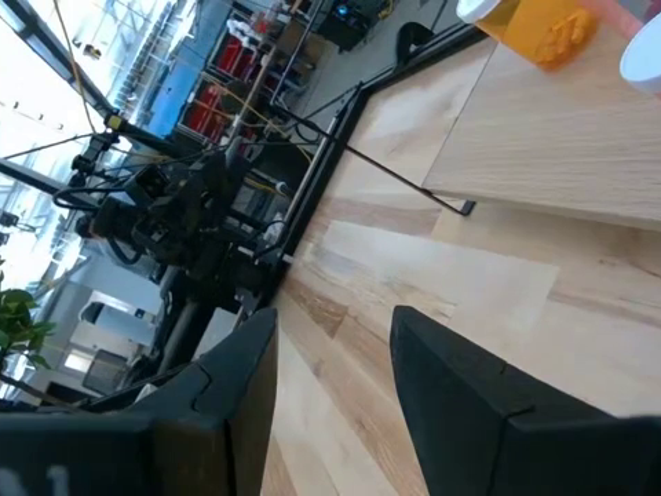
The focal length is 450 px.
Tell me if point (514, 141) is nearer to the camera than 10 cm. No
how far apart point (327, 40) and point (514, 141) Approximately 4068 mm.
